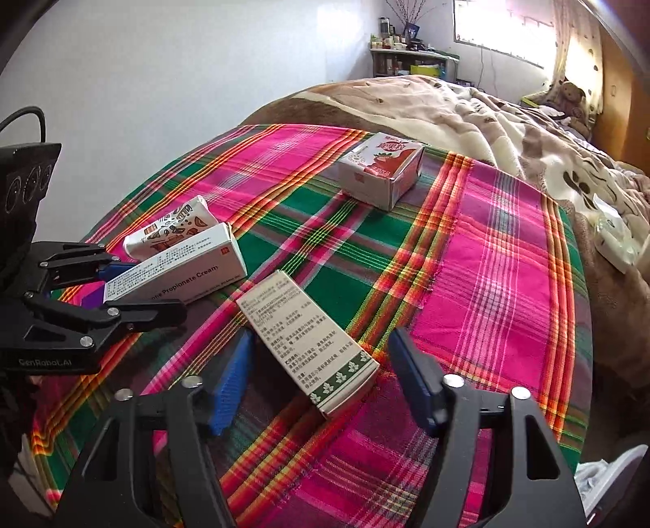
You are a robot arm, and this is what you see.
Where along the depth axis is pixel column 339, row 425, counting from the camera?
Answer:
0.105 m
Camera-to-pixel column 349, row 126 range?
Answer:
0.458 m
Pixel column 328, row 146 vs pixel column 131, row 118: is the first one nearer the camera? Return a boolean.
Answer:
true
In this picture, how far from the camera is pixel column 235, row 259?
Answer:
0.150 m
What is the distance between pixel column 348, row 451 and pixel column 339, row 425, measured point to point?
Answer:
0.015 m
